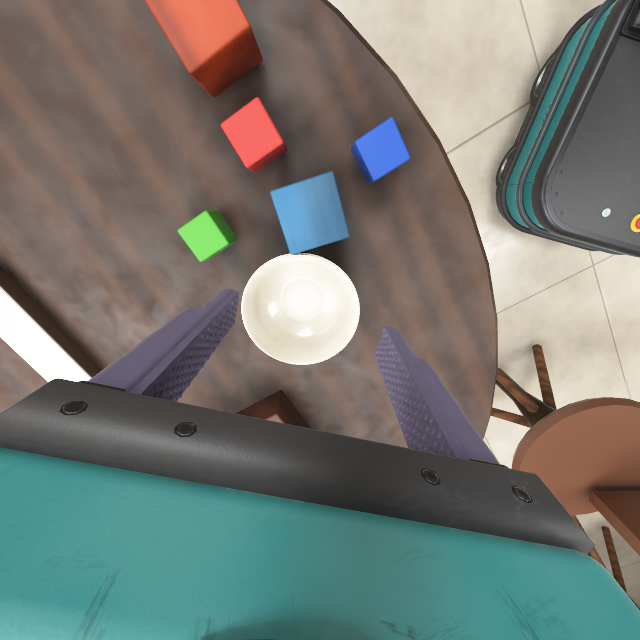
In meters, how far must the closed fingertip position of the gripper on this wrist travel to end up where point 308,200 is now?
0.095

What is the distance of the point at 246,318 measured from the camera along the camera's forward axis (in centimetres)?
26.6

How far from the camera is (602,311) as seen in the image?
1133 millimetres

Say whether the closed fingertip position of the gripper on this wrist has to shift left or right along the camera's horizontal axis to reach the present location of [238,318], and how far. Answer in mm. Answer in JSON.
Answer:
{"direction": "left", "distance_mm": 78}

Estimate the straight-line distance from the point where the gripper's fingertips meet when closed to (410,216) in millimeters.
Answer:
152

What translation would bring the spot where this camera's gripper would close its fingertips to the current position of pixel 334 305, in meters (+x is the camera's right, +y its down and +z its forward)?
(0.022, -0.017, 0.088)

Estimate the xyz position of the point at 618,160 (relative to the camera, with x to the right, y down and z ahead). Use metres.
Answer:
(0.710, -0.379, 0.712)

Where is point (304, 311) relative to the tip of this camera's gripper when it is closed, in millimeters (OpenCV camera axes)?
(-8, -12, 95)

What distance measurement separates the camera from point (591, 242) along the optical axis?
30.98 inches

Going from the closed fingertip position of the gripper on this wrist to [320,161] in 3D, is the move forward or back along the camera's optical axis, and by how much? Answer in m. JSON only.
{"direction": "forward", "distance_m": 0.054}

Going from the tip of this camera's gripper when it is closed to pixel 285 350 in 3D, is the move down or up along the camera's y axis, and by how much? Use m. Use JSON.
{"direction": "down", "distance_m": 0.026}

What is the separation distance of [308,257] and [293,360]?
97 millimetres

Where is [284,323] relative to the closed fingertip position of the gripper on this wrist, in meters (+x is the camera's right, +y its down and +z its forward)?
(-0.029, 0.001, 0.096)

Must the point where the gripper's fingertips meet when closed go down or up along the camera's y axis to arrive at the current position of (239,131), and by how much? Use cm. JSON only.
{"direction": "up", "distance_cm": 14.4}

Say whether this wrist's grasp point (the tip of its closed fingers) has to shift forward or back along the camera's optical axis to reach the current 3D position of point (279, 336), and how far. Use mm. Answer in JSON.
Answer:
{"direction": "forward", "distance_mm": 91}

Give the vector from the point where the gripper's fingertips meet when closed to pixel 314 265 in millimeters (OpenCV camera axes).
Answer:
(2, -54, 70)

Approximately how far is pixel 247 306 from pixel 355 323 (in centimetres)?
9.7

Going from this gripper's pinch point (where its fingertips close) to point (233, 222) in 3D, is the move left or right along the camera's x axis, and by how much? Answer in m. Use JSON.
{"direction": "left", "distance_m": 0.073}

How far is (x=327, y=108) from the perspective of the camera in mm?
248

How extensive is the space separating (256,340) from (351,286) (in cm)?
9.9
